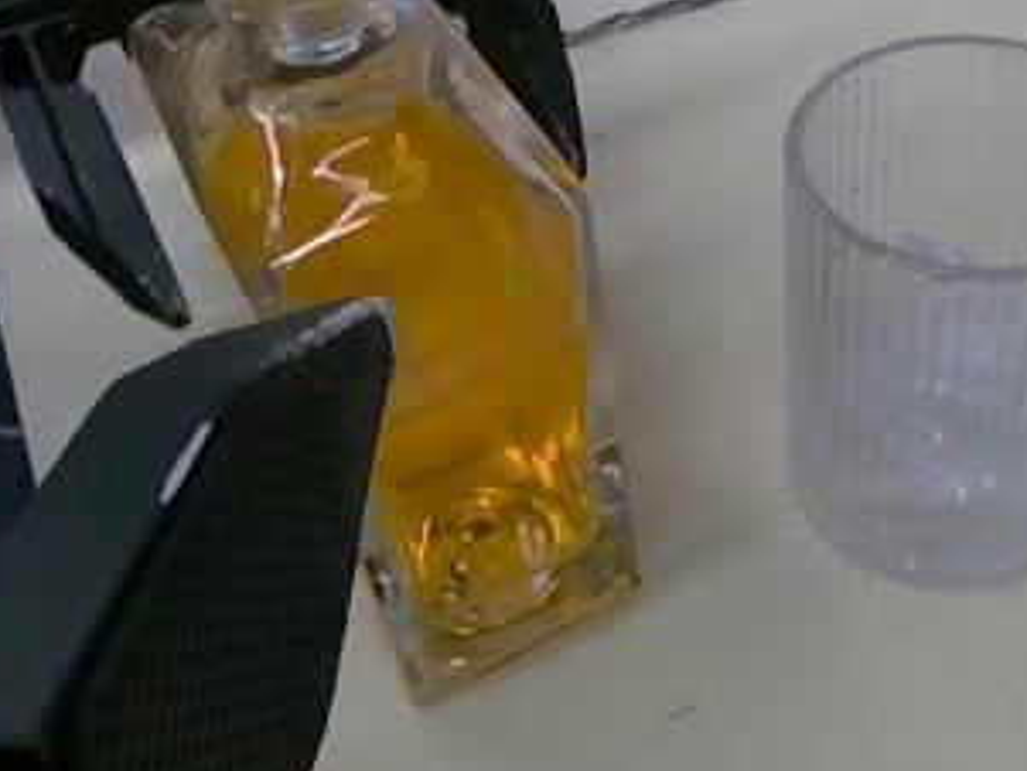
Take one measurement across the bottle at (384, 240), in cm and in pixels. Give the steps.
Physical size ~ 5.3 cm
Edge pixels: (252, 298), (562, 164)
Size in pixels = sqrt((562 - 252)**2 + (298 - 164)**2) = 338 px
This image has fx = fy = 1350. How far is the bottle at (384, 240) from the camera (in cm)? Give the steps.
Distance from the camera = focal length * physical size / size in pixels = 1350 * 5.3 / 338 = 21.2 cm
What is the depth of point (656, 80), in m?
0.405
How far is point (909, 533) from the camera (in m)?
0.270
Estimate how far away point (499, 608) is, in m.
0.262
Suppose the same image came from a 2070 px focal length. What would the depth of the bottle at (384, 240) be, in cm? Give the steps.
Distance from the camera = focal length * physical size / size in pixels = 2070 * 5.3 / 338 = 32.5 cm
